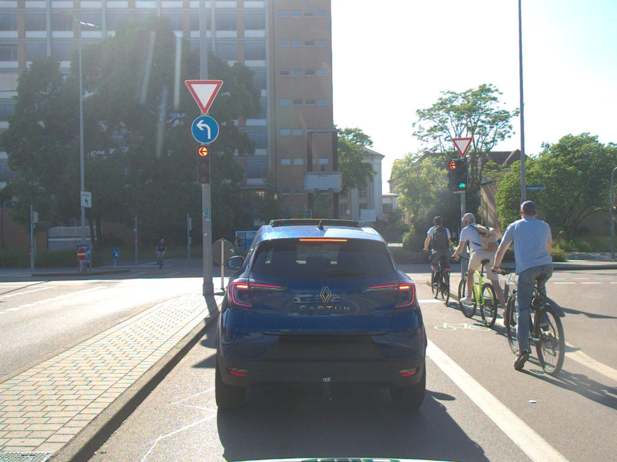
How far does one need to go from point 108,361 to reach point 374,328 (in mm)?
3306

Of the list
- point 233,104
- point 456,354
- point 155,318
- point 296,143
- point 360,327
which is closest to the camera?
point 360,327

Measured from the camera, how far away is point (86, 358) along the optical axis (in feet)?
22.9

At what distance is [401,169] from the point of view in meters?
79.1

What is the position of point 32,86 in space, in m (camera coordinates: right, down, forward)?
(-22.13, -11.10, 50.26)

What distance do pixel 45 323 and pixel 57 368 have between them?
465cm

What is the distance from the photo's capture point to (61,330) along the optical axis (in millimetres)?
9685

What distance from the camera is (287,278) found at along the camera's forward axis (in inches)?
194

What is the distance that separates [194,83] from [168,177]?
132ft

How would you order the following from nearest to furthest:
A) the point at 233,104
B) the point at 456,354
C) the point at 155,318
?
the point at 456,354 < the point at 155,318 < the point at 233,104

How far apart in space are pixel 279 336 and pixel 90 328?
602 centimetres

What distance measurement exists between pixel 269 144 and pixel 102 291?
63.1 m

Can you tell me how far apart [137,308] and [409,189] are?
217 ft

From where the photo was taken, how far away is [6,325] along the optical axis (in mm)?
10770

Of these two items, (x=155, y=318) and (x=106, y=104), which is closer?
(x=155, y=318)

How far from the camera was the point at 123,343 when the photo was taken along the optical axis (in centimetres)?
789

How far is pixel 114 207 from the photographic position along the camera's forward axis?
50.9 m

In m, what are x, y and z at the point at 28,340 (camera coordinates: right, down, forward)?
(-3.97, 1.48, 8.89)

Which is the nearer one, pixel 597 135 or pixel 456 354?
pixel 456 354

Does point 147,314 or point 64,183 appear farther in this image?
point 64,183

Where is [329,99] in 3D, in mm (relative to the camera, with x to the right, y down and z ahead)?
(2663, -16079, 79792)

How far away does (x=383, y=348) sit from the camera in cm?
483

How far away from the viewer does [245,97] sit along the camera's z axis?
5562 cm
